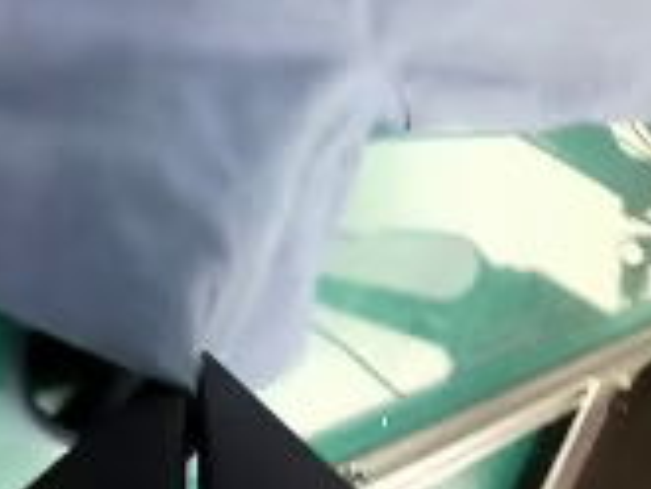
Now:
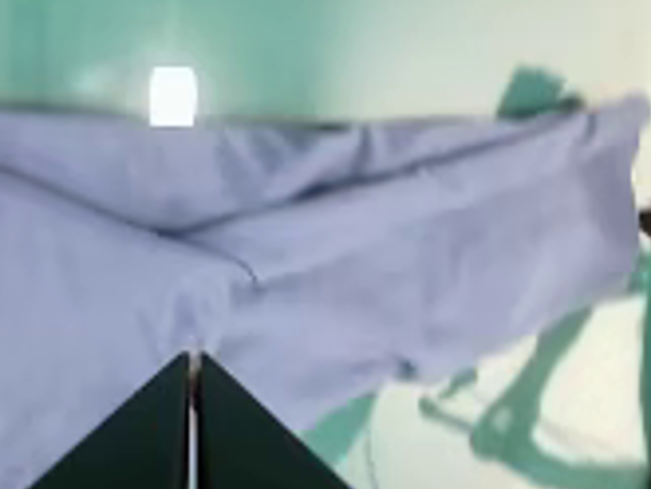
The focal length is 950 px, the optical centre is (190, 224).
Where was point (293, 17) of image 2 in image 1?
out of view
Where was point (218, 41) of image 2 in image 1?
out of view
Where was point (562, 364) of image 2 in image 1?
out of view
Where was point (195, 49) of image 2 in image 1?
out of view
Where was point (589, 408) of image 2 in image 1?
out of view
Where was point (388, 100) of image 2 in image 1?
out of view
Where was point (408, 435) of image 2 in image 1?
out of view
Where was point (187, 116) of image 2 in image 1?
out of view
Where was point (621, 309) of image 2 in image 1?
out of view
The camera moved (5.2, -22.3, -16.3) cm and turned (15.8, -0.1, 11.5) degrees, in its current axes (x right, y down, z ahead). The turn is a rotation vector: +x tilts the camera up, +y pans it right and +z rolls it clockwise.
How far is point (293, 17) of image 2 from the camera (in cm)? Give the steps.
Same point in image 1: out of view, so can't triangulate
Estimated depth ≈ 45.4 cm
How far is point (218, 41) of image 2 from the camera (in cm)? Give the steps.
Same point in image 1: out of view, so can't triangulate
Estimated depth ≈ 42.4 cm
